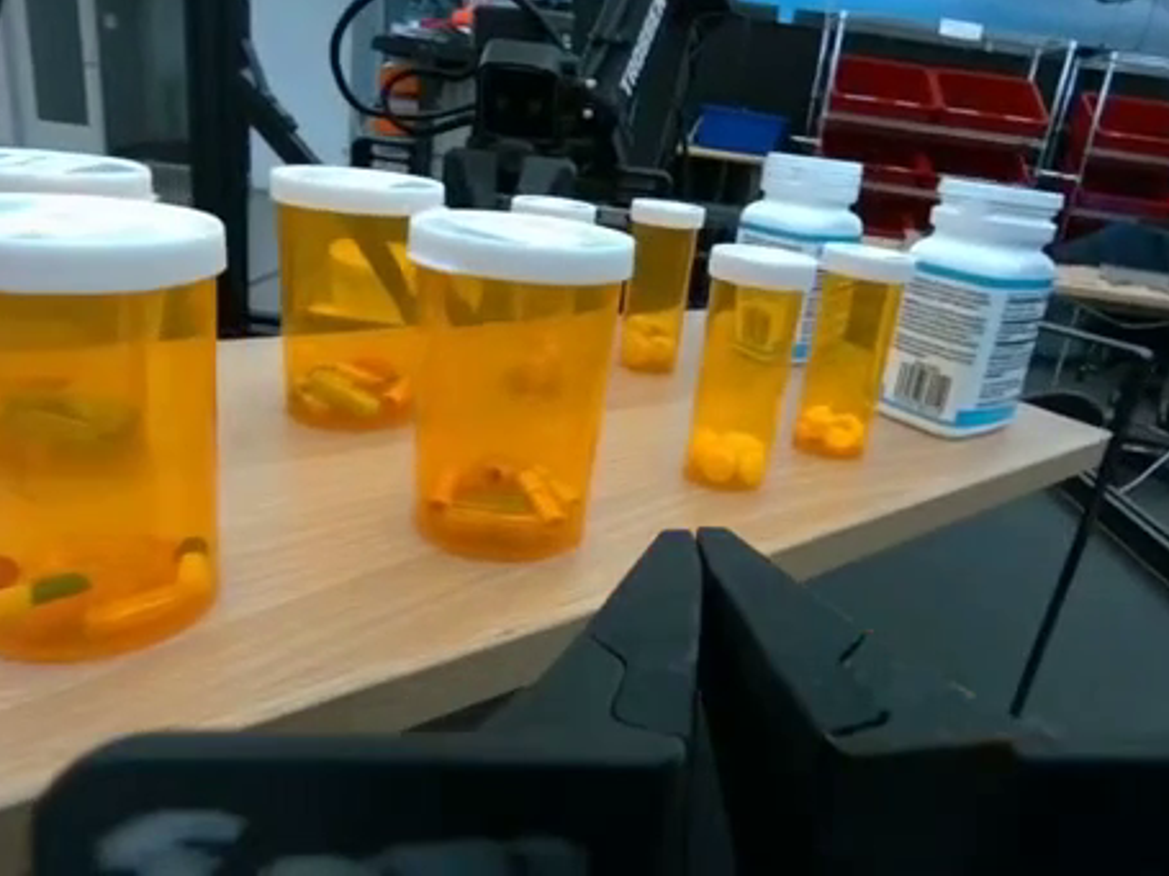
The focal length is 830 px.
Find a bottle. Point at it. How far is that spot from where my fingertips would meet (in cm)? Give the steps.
Where the fingertips would meet: pixel (690, 557), depth ≈ 10.9 cm
Bottle: pixel (980, 286), depth ≈ 26.4 cm
Forward = object depth − fingertip depth = 26.4 − 10.9 = 15.5 cm
Right of the fingertips ≈ 10.8 cm
Down from the fingertips ≈ -6.0 cm
Straight-line distance = √(forward² + right² + down²) = √(15.5² + 10.8² + (-6.0)²) = 19.8 cm
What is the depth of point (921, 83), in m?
4.094
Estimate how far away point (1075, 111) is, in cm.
432.9
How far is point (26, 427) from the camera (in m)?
0.116
